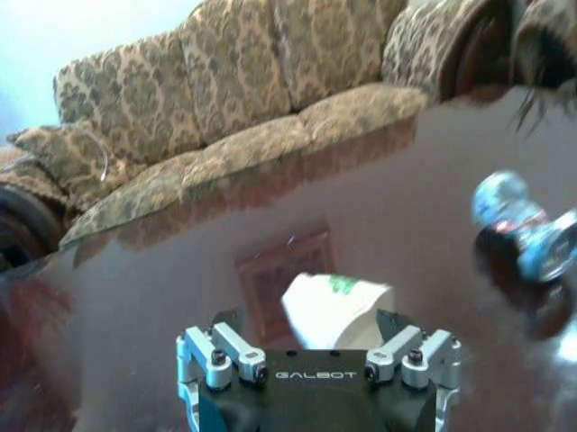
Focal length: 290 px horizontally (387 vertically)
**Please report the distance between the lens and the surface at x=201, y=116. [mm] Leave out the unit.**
1690

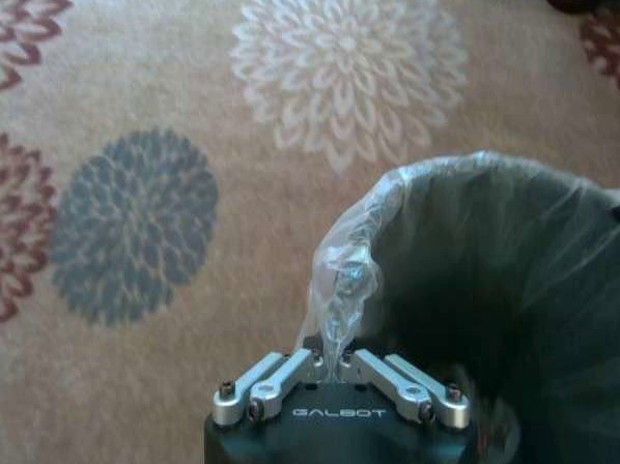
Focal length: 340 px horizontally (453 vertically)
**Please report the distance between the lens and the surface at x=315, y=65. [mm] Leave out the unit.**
650

